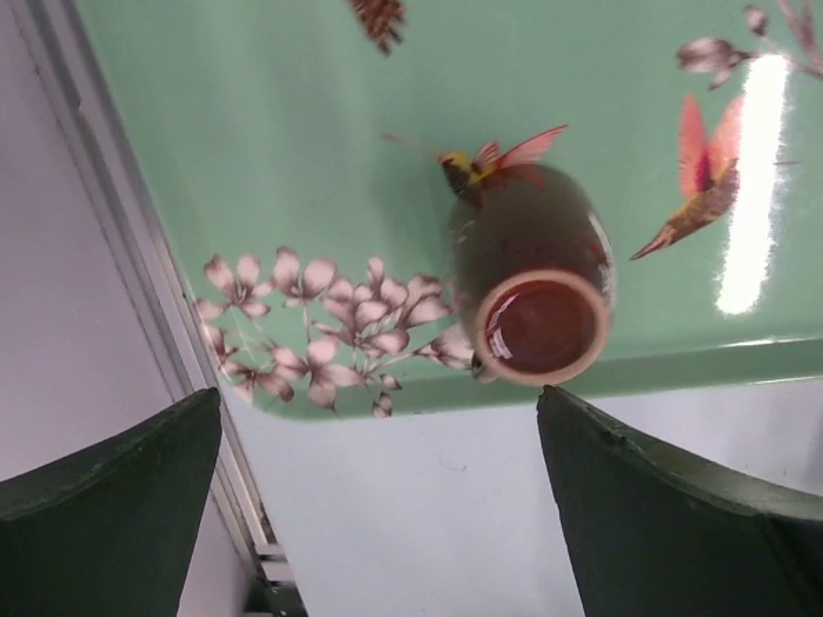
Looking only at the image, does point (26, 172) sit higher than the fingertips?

yes

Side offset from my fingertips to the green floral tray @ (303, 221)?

left 3.7 centimeters

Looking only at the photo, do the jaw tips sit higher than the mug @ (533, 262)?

no

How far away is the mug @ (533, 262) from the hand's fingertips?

6.3 centimeters

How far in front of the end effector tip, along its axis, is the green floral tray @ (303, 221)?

12.2 centimeters

